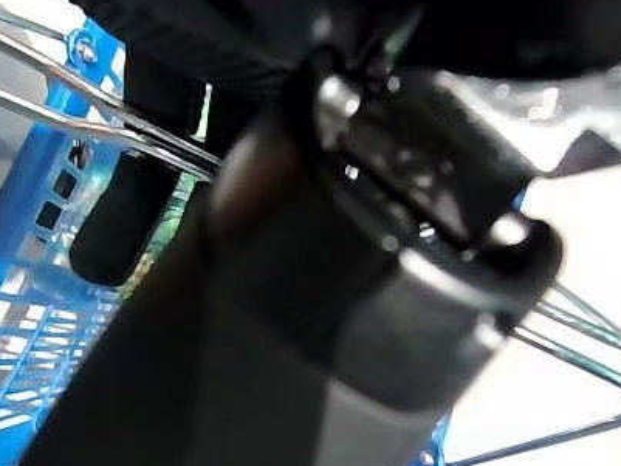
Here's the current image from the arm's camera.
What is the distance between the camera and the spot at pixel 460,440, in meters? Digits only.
0.81
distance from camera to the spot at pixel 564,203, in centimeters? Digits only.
84
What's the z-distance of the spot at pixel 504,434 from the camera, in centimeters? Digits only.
85
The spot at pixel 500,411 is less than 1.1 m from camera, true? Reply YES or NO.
YES
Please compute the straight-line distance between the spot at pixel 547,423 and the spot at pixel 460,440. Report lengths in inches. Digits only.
9
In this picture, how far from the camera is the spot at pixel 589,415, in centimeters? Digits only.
94
